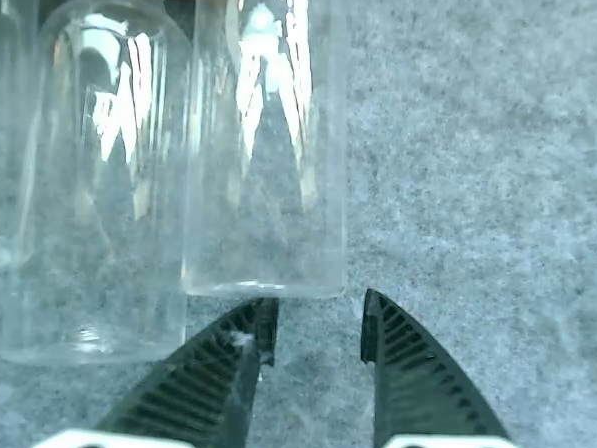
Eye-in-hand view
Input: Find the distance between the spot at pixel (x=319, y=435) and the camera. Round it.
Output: 13 cm.
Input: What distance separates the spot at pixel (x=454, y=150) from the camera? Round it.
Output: 14 cm.
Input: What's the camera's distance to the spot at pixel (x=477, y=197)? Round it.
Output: 14 cm.
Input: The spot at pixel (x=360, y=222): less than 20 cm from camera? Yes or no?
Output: Yes.
